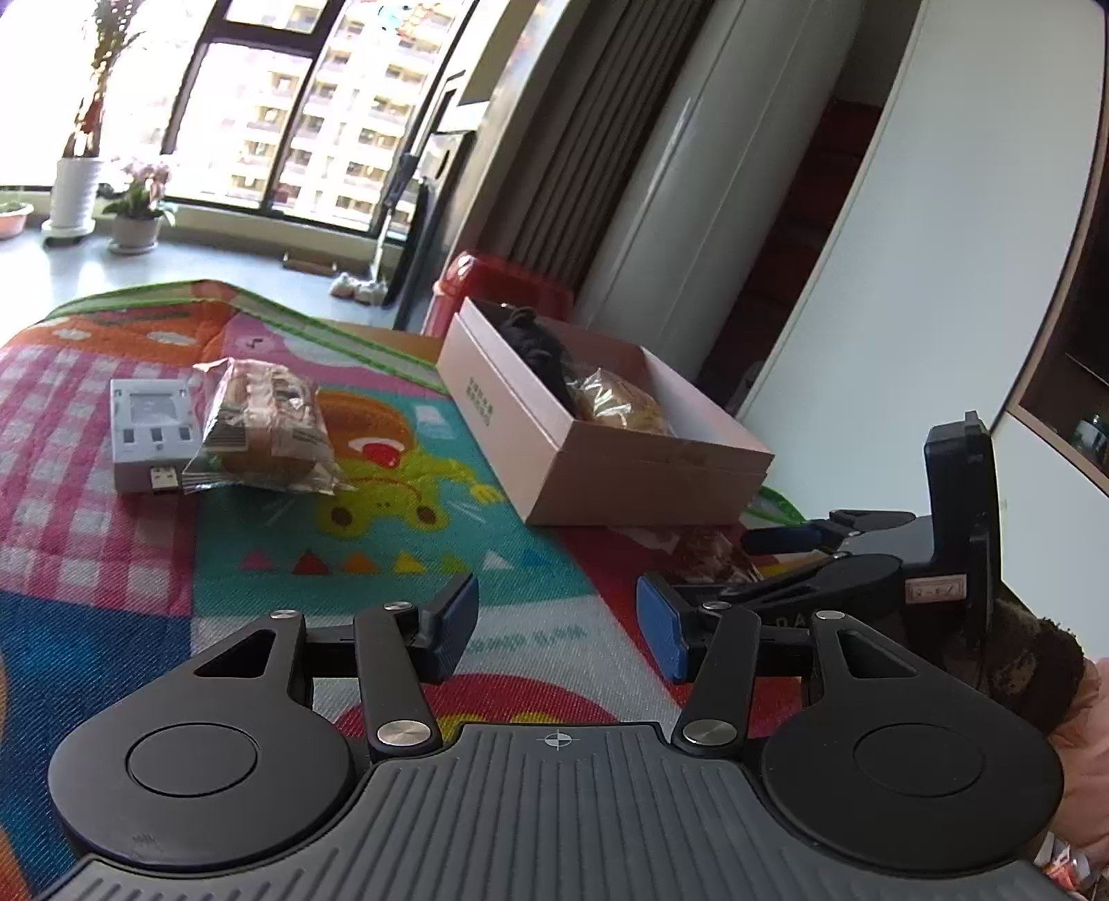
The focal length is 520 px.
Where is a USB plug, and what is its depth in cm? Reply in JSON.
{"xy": [164, 478], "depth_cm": 17.4}
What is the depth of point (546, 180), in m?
1.069
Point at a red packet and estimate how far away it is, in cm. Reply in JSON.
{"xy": [701, 547], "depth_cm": 34.8}
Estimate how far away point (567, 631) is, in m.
0.230
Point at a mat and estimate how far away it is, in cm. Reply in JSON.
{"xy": [229, 541], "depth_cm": 18.4}
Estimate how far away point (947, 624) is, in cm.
17.8
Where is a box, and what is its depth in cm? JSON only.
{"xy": [624, 457], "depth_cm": 29.1}
